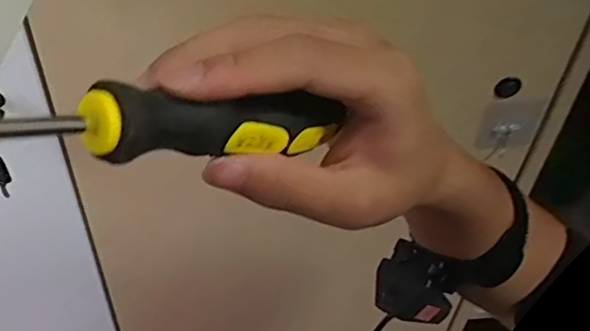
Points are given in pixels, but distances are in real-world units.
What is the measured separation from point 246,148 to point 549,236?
287 millimetres

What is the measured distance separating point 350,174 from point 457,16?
1.018ft

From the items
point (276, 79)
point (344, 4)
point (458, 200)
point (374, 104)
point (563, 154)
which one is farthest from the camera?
point (563, 154)

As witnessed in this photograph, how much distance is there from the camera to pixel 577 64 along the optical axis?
19.55 inches

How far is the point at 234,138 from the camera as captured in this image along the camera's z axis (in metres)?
0.200

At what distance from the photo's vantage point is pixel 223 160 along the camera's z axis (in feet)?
0.669

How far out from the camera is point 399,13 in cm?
48.2

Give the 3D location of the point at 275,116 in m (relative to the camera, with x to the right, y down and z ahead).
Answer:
(-0.007, -0.016, 0.205)

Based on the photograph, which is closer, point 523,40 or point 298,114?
point 298,114

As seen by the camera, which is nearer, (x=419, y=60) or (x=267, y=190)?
(x=267, y=190)

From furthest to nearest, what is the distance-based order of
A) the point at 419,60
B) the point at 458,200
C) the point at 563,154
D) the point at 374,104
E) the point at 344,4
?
1. the point at 563,154
2. the point at 419,60
3. the point at 344,4
4. the point at 458,200
5. the point at 374,104

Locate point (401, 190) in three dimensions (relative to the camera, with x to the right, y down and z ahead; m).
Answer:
(0.041, 0.010, 0.234)

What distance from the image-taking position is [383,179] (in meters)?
0.227

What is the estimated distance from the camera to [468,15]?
484 mm

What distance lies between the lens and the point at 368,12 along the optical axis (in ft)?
1.568

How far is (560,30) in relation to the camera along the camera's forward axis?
501 mm

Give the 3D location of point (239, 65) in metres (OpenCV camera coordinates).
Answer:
(-0.017, -0.030, 0.182)

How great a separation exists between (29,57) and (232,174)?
0.317 meters

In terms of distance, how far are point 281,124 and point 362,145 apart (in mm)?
33

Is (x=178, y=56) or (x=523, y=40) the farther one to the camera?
(x=523, y=40)

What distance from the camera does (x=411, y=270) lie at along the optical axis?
1.193 feet

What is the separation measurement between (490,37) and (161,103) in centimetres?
39.6

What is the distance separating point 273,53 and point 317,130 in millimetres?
45
